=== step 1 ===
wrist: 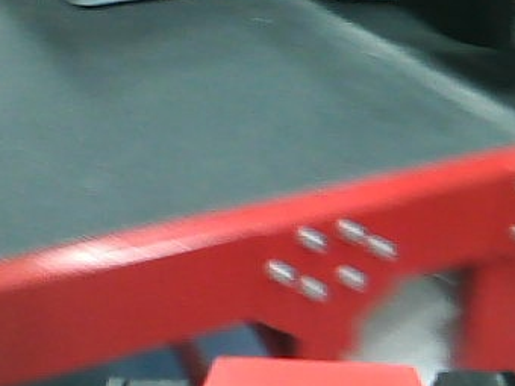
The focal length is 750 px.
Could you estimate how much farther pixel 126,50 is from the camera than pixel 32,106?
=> 7 inches
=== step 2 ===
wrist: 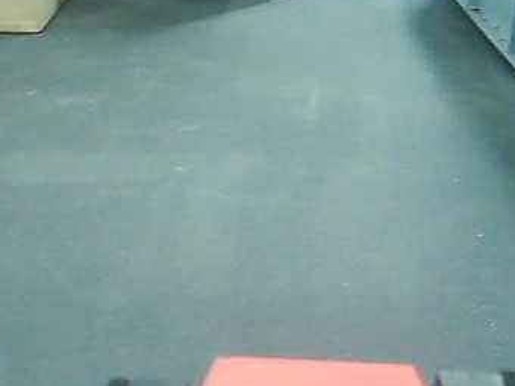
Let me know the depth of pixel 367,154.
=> 29 inches
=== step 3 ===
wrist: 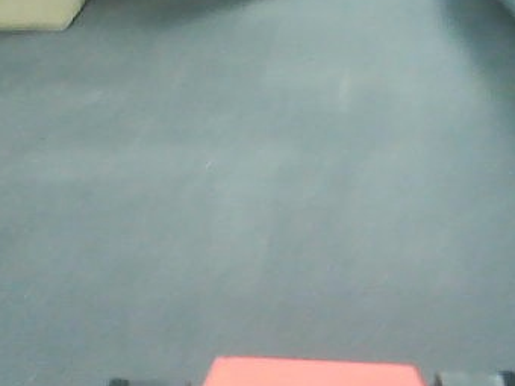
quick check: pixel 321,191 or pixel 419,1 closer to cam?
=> Pixel 321,191
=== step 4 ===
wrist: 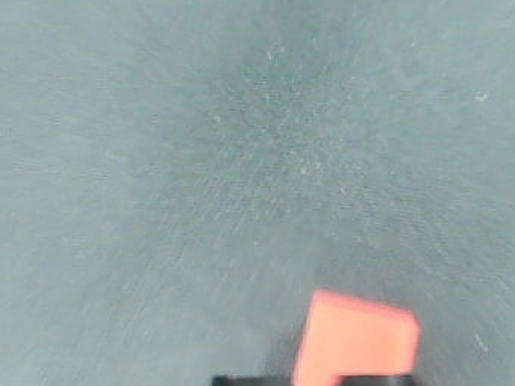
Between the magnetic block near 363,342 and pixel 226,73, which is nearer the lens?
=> The magnetic block near 363,342
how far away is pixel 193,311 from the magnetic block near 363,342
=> 3 inches
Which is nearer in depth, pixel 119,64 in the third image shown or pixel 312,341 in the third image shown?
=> Pixel 312,341 in the third image shown
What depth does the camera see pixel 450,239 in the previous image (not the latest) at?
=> 22 inches
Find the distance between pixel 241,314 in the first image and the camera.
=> 24 inches
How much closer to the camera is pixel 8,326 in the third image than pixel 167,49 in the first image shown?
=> 23 inches
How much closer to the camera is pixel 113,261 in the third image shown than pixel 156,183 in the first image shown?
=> 6 inches
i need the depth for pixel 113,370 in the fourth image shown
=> 11 inches
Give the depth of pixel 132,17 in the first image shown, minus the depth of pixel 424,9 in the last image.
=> 37 inches
